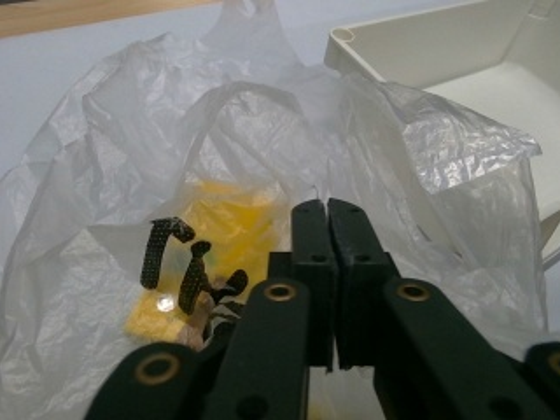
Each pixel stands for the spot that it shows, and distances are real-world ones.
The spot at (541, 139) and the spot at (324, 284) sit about 15 in from each other.
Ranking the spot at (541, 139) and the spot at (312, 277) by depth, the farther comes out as the spot at (541, 139).
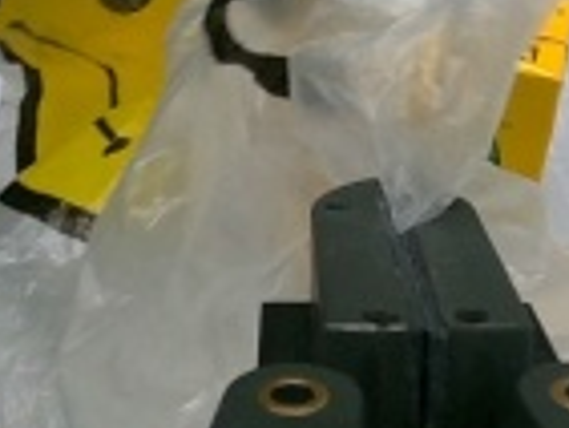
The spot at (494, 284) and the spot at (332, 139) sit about 2 in from each other.
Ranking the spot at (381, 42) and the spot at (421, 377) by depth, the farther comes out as the spot at (381, 42).
